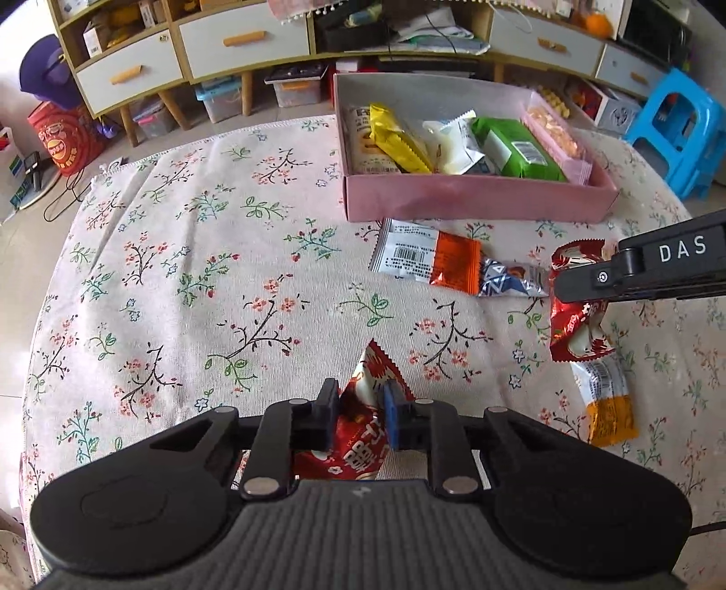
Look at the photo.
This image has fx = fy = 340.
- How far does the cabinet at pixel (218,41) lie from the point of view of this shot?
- about 0.669m
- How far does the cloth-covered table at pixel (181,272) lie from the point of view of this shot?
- about 0.232m
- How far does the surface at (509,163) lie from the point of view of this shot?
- about 0.251m
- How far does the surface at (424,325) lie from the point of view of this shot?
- about 0.212m
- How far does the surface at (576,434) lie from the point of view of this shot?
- about 0.174m
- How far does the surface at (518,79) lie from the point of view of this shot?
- about 1.023m
